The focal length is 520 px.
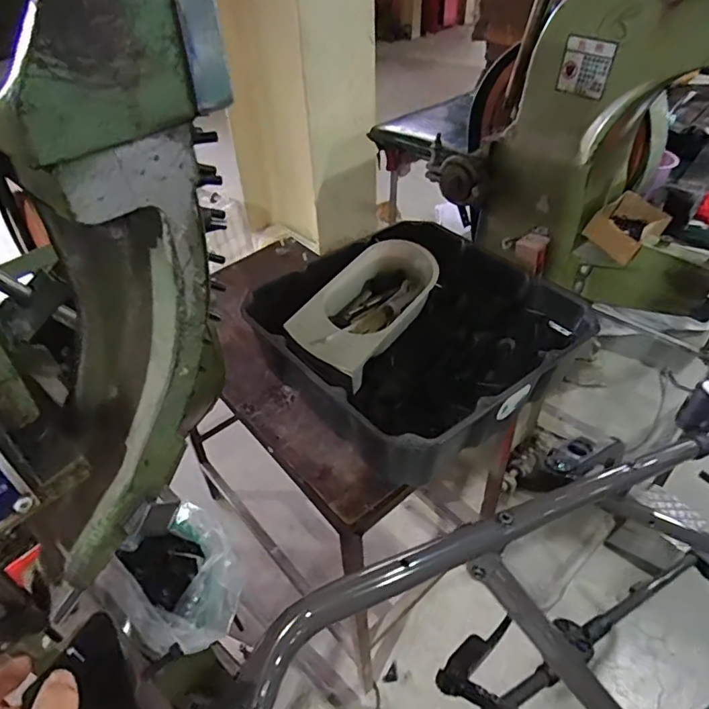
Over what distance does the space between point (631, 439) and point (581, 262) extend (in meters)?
1.006

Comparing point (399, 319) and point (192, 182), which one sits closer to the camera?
point (192, 182)

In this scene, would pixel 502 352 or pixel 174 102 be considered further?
pixel 502 352

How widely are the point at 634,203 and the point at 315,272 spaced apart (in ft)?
1.935

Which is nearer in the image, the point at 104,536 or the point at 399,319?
the point at 104,536

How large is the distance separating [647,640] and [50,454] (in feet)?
4.816

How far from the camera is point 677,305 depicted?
0.933 meters

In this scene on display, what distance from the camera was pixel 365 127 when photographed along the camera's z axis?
67.81 inches

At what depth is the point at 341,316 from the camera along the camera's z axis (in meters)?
0.900

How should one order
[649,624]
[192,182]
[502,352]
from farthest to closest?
1. [649,624]
2. [502,352]
3. [192,182]

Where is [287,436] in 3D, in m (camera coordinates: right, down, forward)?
(-0.108, 0.132, 0.847)

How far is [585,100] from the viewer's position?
2.776 ft

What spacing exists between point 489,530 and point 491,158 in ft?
2.586

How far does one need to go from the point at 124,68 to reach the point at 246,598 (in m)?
1.360

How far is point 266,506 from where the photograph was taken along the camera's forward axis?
4.988ft

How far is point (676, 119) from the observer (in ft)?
4.900

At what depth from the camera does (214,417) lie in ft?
4.672

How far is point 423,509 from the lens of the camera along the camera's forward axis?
1.483 metres

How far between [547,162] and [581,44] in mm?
178

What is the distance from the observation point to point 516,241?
97.8cm

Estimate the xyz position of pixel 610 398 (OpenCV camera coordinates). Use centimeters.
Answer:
(90.0, 15.5, 184.4)

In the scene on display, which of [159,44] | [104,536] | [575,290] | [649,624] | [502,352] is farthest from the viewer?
[649,624]

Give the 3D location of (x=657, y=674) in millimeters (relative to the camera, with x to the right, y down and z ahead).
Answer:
(702, 741, 1216)
